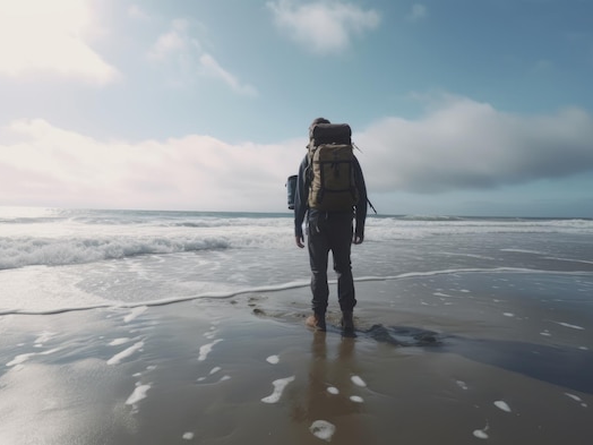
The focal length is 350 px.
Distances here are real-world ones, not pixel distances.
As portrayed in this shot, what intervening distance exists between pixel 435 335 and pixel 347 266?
1209 mm

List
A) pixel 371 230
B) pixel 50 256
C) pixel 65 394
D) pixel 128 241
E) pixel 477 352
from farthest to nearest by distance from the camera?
1. pixel 371 230
2. pixel 128 241
3. pixel 50 256
4. pixel 477 352
5. pixel 65 394

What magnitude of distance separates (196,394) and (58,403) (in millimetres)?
904

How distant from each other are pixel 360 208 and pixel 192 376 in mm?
2409

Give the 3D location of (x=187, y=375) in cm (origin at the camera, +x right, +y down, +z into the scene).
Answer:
(-87, 123, 290)

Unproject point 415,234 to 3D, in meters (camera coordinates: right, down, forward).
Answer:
(7.37, 0.77, 21.37)

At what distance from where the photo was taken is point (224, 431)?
2.09m

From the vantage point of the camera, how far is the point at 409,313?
4.78 metres

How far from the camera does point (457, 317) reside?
453cm

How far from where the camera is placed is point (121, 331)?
162 inches

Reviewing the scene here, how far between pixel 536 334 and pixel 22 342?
5473 millimetres

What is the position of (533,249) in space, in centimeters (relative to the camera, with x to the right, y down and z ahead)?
(924, 106, 1329)

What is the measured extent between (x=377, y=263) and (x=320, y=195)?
242 inches

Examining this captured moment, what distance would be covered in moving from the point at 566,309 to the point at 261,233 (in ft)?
46.5

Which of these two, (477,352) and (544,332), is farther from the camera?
(544,332)

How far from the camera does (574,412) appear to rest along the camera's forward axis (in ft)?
7.17

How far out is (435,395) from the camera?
2464mm

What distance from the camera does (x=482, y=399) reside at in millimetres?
2395

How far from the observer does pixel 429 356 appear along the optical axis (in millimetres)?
3204

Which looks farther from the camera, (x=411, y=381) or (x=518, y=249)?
(x=518, y=249)

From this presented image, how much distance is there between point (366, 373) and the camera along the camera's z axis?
2.86 m

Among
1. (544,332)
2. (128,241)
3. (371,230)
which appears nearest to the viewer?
(544,332)
